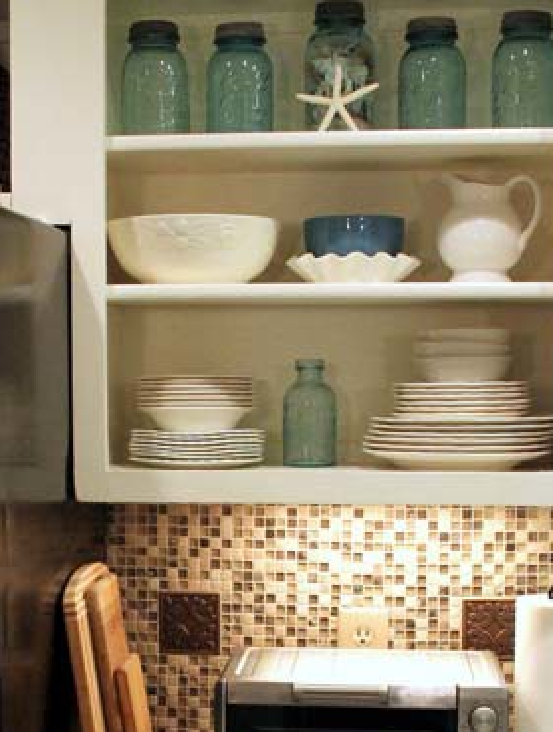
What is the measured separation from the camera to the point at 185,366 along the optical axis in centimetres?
234

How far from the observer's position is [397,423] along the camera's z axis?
2.08m

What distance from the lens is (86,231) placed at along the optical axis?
204 cm

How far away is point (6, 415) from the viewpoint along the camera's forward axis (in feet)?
5.60

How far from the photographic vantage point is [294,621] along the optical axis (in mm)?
2310

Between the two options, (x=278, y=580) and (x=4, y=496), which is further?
(x=278, y=580)

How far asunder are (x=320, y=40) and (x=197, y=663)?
3.57ft

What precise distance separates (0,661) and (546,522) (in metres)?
1.04

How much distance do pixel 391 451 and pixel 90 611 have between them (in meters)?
0.53

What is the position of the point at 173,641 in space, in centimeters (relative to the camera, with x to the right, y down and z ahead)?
(-19, 50, 232)

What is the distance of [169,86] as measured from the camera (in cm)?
214

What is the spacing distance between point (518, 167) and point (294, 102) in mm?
399

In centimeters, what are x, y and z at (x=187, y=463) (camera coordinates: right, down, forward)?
(-14, 15, 206)

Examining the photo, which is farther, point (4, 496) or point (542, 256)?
point (542, 256)

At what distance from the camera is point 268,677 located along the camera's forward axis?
199cm

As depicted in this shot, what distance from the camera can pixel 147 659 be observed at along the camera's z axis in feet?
7.62

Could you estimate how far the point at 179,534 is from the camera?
7.61 ft

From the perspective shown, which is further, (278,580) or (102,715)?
(278,580)

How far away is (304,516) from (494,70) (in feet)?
2.64

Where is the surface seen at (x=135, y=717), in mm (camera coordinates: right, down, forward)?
(-216, 539, 1968)

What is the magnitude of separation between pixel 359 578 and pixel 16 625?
76cm
